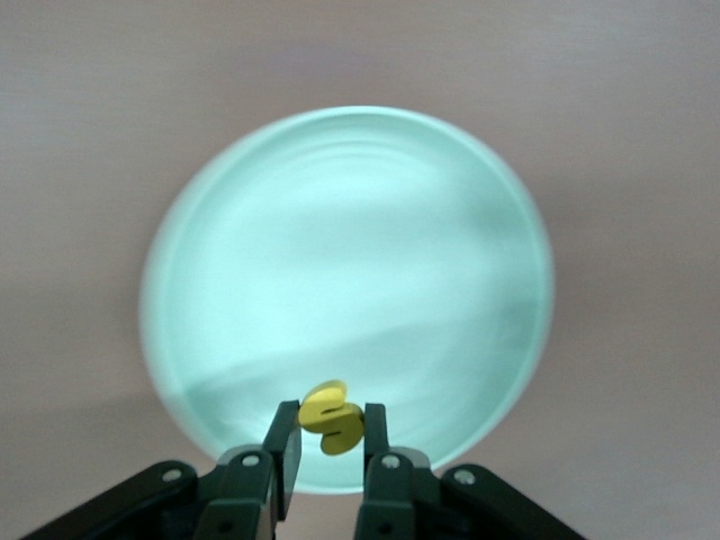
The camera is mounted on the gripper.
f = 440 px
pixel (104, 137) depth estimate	19.9 centimetres
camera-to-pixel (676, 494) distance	32.5 centimetres
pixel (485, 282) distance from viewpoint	24.3 centimetres
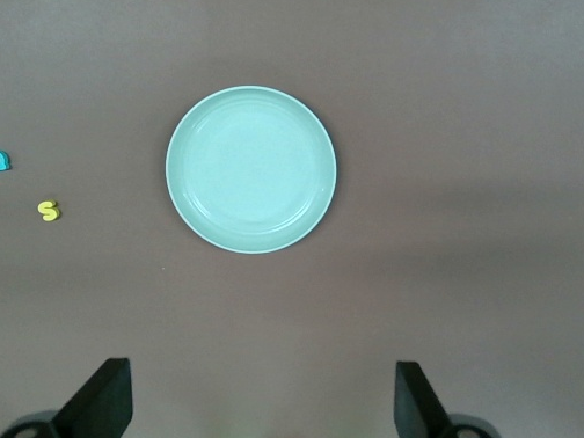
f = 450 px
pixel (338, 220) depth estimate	56.7 centimetres
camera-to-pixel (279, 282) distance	59.1 centimetres
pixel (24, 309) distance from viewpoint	60.1 centimetres
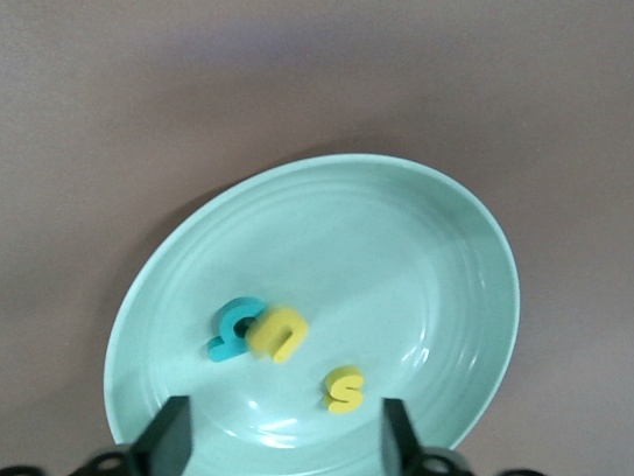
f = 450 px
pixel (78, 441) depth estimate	21.0 centimetres
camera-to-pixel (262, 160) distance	19.3 centimetres
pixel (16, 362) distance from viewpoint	19.0 centimetres
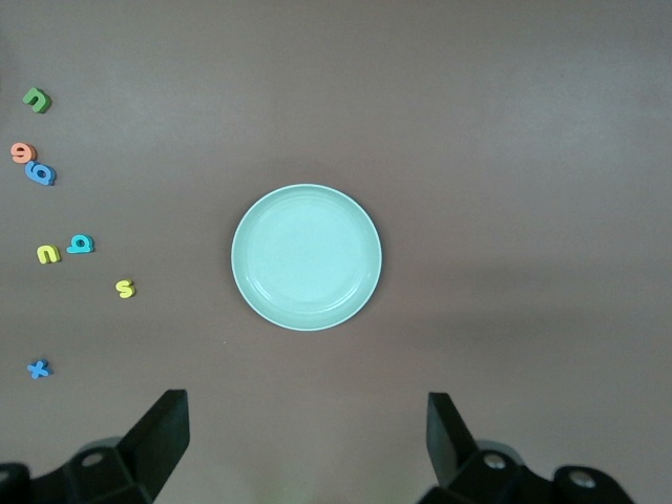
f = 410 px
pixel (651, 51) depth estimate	51.9 centimetres
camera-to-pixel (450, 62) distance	51.7 centimetres
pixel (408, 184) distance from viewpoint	54.7 centimetres
